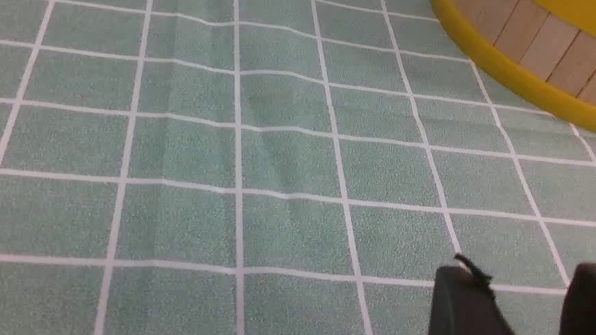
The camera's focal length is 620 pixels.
(1) How much distance separates the camera from pixel column 107, row 22? (Unit: inches)
Solution: The depth is 12.6 inches.
(2) I want to know how far pixel column 273, row 282 is from the camera. (Unit: inches)
Solution: Roughly 9.4 inches from the viewpoint.
(3) Could you check if pixel column 52, row 106 is closer to the camera than 7 inches? (yes/no)
Solution: no
(4) Distance of pixel column 106, row 52 from camera < 20 inches? (yes/no)
Solution: yes
(5) What is the depth value of pixel column 296, row 224? (Unit: inches)
Solution: About 10.2 inches.
